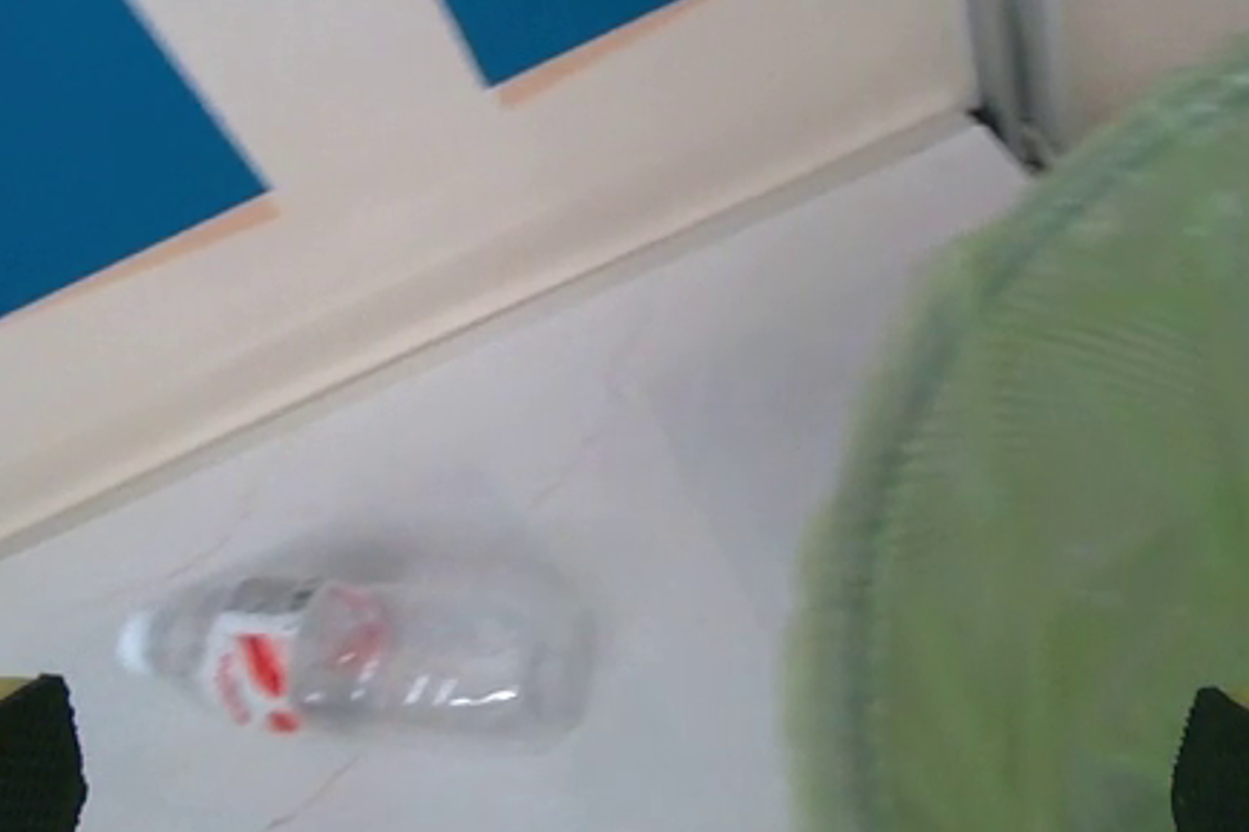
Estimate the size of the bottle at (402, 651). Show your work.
Physical size ≈ 22.4 cm
Opposite edges: (119, 641), (588, 658)
Size in pixels = √((588 − 119)² + (658 − 641)²) = 469 px
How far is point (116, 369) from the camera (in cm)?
63.8
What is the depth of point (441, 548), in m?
0.561
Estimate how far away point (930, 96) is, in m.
0.657
